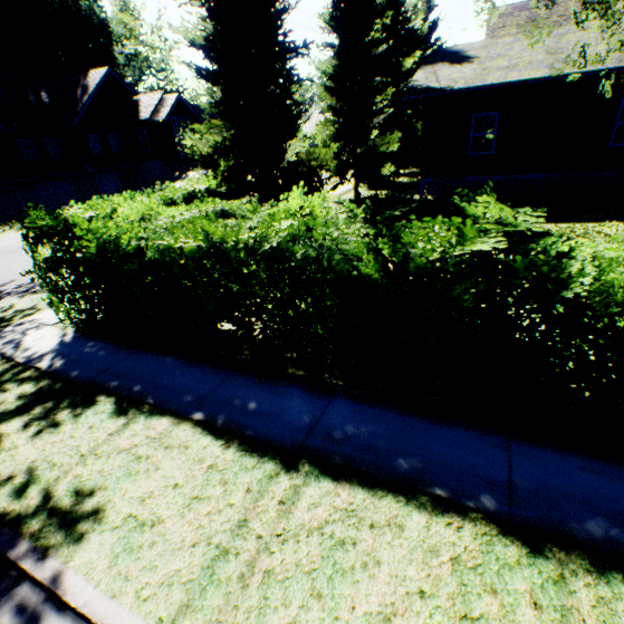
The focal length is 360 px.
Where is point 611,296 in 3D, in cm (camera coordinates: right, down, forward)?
(282, -14, 334)

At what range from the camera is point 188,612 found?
9.31 feet

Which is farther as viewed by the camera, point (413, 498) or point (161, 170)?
point (161, 170)

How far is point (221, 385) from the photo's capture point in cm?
553

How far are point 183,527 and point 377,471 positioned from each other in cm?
205

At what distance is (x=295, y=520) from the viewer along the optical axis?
344cm

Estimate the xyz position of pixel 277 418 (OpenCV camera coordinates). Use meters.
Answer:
(-0.46, 1.43, 4.76)

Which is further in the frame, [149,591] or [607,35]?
[607,35]

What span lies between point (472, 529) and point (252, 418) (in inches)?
112

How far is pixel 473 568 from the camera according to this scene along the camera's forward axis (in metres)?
2.91

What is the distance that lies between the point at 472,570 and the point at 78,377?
6300mm

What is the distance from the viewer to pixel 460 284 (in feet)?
12.4

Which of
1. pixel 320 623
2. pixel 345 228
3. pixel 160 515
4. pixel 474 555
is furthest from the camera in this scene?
pixel 345 228

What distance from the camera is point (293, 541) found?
3258mm

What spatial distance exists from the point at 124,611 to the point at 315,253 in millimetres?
3911

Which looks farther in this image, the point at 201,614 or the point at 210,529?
the point at 210,529

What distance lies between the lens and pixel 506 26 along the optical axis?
30.6m

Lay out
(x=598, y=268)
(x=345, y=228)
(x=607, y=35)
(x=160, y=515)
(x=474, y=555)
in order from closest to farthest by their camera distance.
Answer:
(x=474, y=555) < (x=598, y=268) < (x=160, y=515) < (x=345, y=228) < (x=607, y=35)

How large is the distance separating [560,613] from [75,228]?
28.1 feet

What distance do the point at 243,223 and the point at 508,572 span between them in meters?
4.80

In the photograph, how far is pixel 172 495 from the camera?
384 cm

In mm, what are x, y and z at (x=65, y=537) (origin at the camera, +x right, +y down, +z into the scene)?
(-2444, 2240, 3521)

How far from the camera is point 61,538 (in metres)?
3.51
